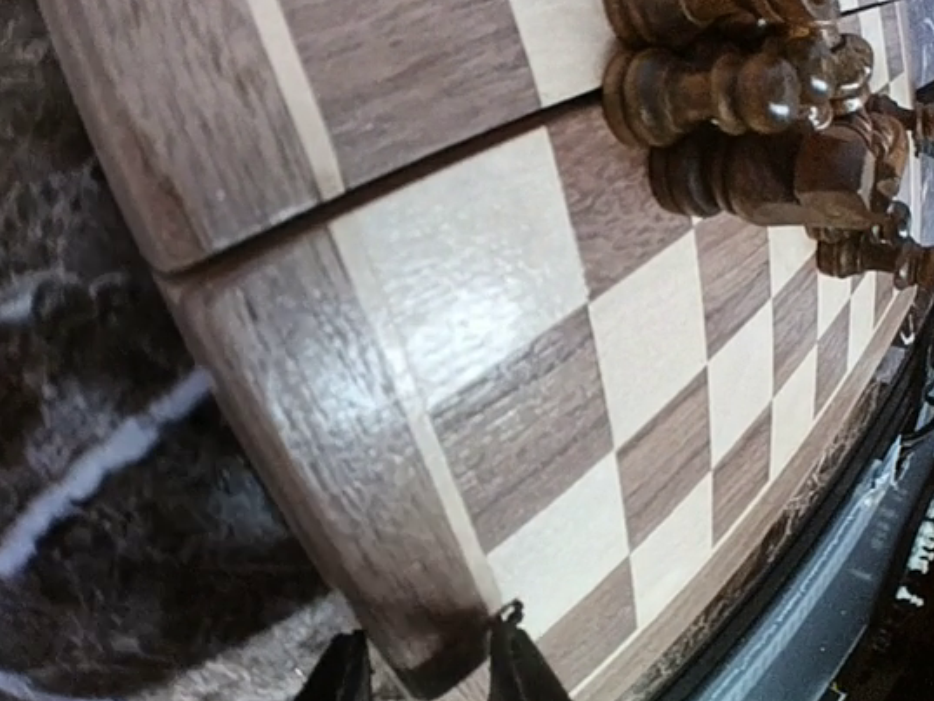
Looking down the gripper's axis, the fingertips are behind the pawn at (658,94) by 0.7 inches.
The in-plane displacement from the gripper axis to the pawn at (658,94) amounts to 1.2 inches right and 3.5 inches up.
